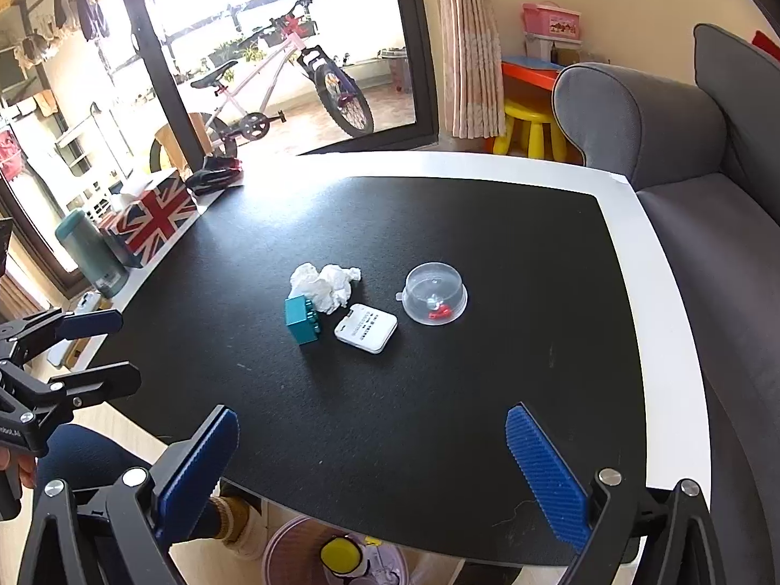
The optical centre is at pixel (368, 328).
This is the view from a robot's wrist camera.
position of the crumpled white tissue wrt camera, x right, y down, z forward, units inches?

(-1.6, -1.1, 12.1)

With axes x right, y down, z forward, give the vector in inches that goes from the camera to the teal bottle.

(-17.4, -3.6, 15.0)

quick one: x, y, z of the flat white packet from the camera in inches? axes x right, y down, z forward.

(-0.1, 0.4, 11.4)

